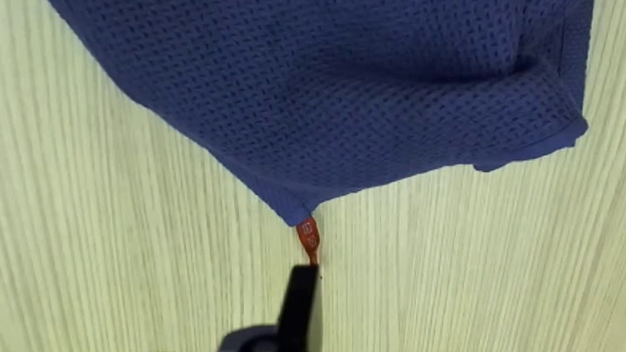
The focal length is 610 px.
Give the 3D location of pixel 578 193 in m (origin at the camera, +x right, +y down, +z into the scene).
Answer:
(0.166, 0.011, 0.367)

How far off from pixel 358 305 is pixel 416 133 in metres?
0.183

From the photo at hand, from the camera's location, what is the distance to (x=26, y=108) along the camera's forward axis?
31.3cm

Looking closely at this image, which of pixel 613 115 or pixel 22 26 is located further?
pixel 613 115

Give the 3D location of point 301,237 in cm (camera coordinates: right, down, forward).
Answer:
(-0.6, 3.6, 35.4)

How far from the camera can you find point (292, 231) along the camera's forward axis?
358 millimetres

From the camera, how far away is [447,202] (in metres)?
0.360

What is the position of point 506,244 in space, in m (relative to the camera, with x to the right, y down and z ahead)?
(0.124, 0.044, 0.378)

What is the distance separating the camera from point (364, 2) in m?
0.227

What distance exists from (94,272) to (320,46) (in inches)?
8.02

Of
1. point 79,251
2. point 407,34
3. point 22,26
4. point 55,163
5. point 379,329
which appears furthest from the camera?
point 379,329

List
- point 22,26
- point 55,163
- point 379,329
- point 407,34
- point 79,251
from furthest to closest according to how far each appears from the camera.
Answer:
point 379,329 → point 79,251 → point 55,163 → point 22,26 → point 407,34

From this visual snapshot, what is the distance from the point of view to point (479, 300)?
39.6cm

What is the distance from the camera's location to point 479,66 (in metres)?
0.226

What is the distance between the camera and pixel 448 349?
1.351ft

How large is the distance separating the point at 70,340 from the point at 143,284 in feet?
0.197

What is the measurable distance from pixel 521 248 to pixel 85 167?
0.263 m

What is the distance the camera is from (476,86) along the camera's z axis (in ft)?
0.730

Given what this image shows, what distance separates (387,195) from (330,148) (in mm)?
114

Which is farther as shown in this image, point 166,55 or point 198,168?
point 198,168

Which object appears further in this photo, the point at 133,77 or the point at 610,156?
the point at 610,156

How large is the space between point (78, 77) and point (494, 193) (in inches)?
9.29

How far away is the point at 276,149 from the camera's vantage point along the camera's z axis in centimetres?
25.5
